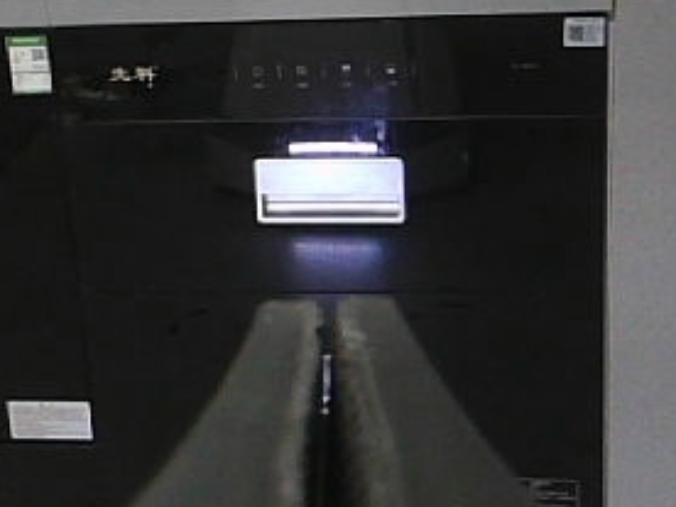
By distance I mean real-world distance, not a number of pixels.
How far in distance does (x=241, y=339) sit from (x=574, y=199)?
0.412m

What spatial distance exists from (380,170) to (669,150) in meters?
0.303

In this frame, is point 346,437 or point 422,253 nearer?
point 346,437

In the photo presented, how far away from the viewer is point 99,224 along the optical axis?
4.499ft

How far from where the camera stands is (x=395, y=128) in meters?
1.290

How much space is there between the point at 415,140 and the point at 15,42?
0.443 metres

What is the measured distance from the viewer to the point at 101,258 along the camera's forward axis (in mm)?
1390

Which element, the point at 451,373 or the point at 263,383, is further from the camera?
the point at 451,373

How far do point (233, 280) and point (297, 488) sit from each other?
1307mm

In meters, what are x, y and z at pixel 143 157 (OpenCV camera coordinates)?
(-0.215, -0.104, 1.332)

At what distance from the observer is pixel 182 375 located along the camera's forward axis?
1.447m

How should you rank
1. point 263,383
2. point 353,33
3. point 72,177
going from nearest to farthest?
point 263,383, point 353,33, point 72,177

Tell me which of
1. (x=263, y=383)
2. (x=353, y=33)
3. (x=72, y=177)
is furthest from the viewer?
(x=72, y=177)

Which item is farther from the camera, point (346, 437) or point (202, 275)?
point (202, 275)

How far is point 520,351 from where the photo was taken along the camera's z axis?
1.390 m

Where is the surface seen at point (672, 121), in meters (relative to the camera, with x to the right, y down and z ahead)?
(0.345, -0.136, 1.251)

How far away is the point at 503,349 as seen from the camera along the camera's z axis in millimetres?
1390

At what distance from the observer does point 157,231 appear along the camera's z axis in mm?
1369

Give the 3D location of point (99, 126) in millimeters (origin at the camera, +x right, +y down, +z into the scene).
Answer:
(-262, -138, 1321)

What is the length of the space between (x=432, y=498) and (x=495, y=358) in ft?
4.358

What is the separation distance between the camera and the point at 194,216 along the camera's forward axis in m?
1.357

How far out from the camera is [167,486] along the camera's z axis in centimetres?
8.6

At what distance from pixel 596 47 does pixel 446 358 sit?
39.8 cm
